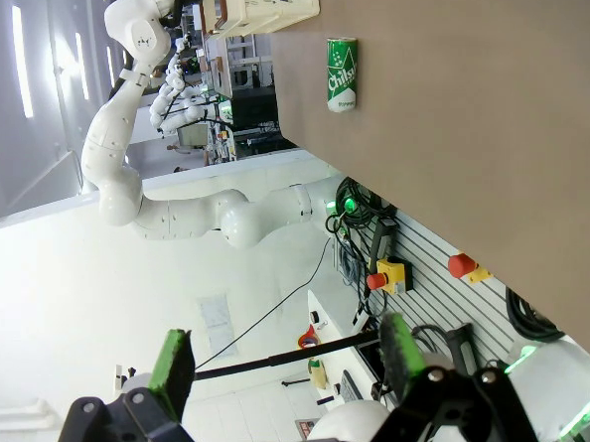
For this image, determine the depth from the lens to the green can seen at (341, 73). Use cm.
around 58.4 cm
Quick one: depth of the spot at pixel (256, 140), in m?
around 3.284 m
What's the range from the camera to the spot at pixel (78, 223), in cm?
around 173.3 cm
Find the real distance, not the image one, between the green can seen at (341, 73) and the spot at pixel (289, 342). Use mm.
around 2160 mm
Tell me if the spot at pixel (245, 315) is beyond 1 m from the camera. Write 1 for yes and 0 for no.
1
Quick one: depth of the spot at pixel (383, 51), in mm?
around 507 mm
